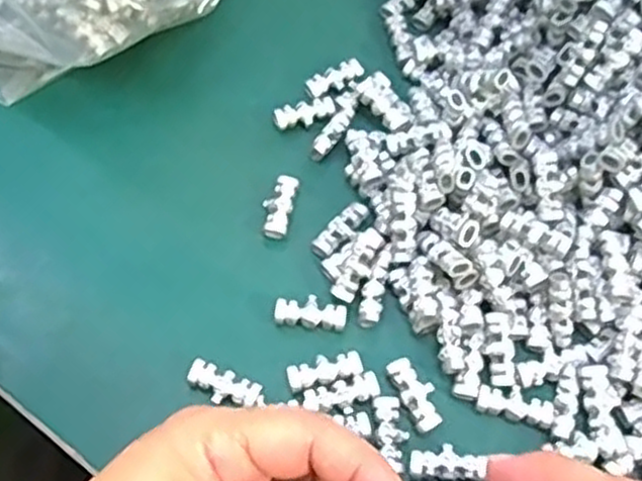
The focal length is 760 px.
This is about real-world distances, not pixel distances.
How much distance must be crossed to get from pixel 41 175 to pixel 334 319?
0.512ft

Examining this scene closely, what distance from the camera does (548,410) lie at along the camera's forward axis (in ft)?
1.001

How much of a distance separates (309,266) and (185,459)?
13.0 cm

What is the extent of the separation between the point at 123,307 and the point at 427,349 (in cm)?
13.1

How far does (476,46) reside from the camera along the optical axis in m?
0.370

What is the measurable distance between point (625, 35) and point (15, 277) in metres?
0.287

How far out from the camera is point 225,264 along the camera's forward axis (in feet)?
1.102

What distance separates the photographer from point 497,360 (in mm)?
313

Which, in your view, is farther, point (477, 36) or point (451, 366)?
point (477, 36)

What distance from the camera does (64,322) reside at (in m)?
0.323

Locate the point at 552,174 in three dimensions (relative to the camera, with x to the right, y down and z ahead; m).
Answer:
(0.101, -0.029, 0.337)

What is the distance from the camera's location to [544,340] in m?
0.319

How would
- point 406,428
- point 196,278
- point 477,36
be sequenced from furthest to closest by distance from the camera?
point 477,36, point 196,278, point 406,428

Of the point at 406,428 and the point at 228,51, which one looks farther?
the point at 228,51

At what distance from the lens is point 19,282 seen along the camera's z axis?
330mm

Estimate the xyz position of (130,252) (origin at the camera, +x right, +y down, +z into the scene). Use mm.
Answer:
(-86, 5, 343)

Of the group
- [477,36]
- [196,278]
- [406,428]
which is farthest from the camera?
[477,36]

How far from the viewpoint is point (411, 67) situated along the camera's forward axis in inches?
15.25

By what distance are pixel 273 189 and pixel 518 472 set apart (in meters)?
0.170

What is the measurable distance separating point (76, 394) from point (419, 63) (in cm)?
22.7

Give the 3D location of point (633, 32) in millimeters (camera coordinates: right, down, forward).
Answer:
(135, -90, 333)

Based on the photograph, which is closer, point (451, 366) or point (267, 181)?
point (451, 366)

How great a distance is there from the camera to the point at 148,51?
0.396 meters
